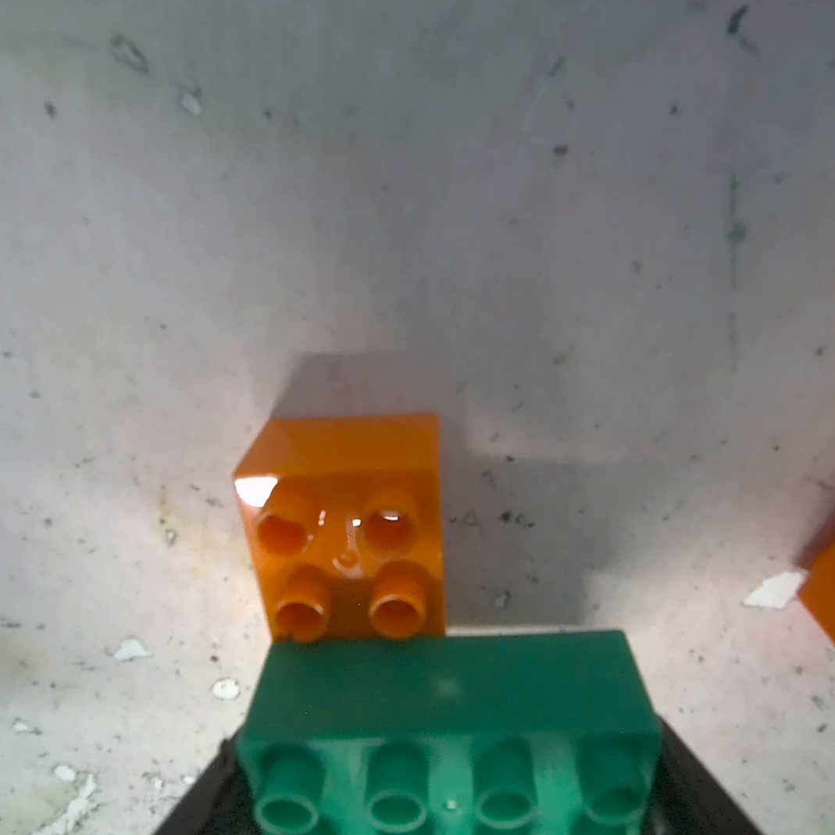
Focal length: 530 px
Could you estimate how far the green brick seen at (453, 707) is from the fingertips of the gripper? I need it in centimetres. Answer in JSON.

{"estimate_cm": 2.3}

